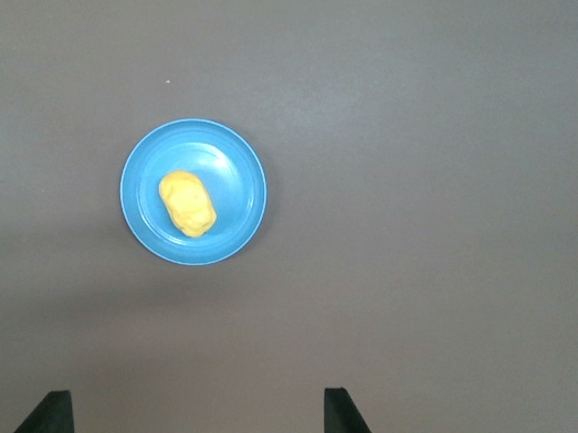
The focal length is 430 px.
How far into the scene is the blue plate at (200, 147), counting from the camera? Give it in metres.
I'd say 0.583 metres.
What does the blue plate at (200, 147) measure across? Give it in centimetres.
I'd estimate 19.8 centimetres.
